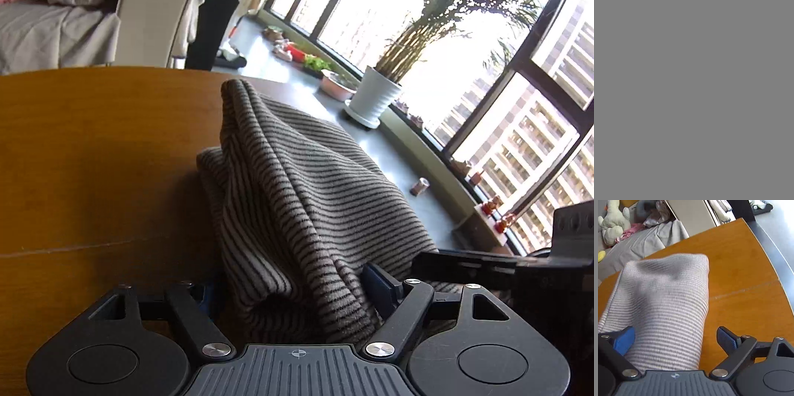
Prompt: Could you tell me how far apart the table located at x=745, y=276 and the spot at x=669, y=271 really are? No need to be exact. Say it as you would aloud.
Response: Twelve centimetres

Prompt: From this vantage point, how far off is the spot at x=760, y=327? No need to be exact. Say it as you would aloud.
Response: Seventeen centimetres

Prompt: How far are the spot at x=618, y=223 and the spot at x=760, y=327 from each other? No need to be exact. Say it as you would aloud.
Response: One hundred eighty centimetres

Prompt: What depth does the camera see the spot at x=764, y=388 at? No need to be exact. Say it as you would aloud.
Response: Five centimetres

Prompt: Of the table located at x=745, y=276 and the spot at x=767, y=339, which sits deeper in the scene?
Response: The table located at x=745, y=276

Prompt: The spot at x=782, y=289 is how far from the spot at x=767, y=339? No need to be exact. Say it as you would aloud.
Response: Eight centimetres

